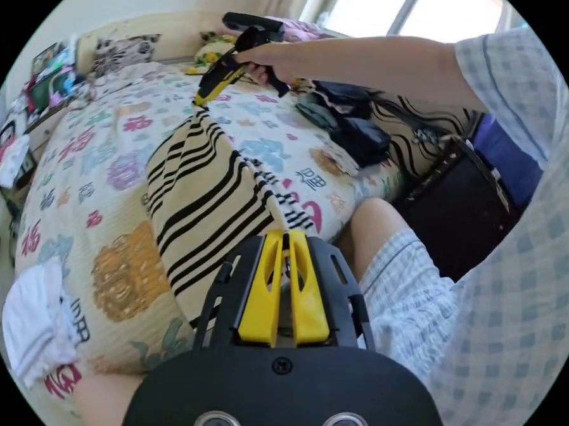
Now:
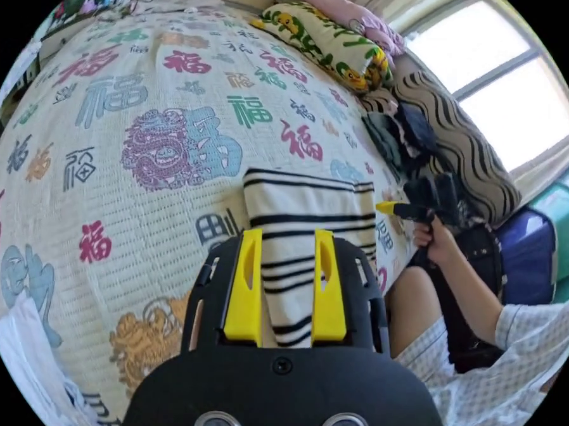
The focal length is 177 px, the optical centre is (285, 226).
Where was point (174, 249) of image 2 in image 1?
[130, 211]
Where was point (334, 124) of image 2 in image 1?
[252, 118]
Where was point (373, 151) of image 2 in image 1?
[303, 125]
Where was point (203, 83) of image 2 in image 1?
[149, 132]
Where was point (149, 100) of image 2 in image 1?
[118, 152]
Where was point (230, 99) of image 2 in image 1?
[164, 134]
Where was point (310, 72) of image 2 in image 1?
[238, 90]
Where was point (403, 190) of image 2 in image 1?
[331, 139]
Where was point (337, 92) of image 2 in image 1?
[266, 95]
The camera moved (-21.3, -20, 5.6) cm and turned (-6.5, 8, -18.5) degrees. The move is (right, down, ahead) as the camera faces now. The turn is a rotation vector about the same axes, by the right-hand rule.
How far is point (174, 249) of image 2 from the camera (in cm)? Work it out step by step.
In image 1: (130, 211)
Lens distortion: too large to triangulate
Estimated depth ≈ 18.1 cm
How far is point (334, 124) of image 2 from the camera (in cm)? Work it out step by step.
In image 1: (252, 118)
Lens distortion: too large to triangulate
Estimated depth ≈ 49.3 cm
